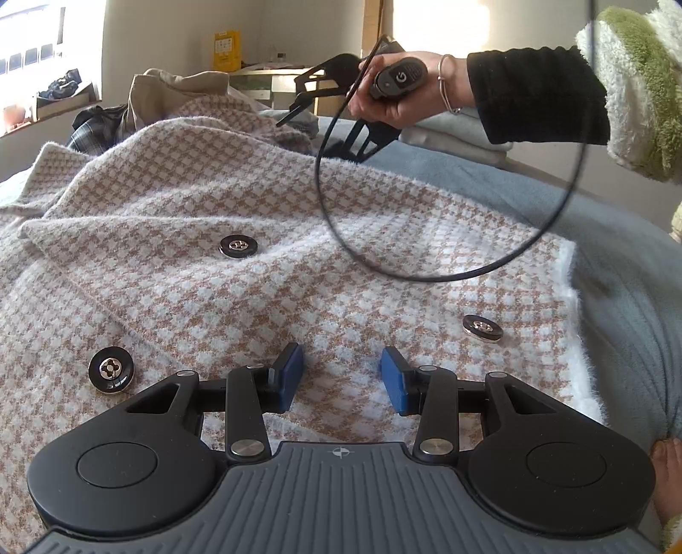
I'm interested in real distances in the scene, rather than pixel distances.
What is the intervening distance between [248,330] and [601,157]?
1.932 meters

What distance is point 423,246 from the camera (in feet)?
0.803

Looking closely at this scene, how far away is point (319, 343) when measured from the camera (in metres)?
0.161

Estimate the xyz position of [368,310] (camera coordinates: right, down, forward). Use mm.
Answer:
(15, 18, 182)

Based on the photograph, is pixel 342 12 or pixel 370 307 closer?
pixel 370 307

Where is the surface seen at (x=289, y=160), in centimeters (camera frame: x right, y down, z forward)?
(-4.9, -11.0, 27.7)

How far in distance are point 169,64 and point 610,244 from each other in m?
2.064

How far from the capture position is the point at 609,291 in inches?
9.74

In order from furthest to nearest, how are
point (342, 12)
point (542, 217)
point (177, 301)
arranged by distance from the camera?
point (342, 12)
point (542, 217)
point (177, 301)

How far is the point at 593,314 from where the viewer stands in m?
0.215

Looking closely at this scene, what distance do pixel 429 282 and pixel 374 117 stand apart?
0.564ft

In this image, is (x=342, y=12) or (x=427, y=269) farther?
(x=342, y=12)

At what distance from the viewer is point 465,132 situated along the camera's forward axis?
53.6 centimetres

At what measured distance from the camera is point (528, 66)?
18.5 cm

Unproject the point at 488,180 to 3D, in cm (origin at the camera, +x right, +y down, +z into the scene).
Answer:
(23.6, -16.1, 45.9)

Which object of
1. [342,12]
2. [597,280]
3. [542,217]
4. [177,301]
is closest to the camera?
[177,301]

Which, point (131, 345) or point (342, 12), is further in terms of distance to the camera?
point (342, 12)

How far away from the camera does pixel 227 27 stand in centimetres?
148.0

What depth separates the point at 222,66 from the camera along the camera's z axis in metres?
1.497

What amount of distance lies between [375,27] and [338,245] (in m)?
1.841

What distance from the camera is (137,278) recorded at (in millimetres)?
171

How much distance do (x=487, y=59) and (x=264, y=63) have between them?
1944 mm

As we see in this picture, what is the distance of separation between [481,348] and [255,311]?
0.419 feet
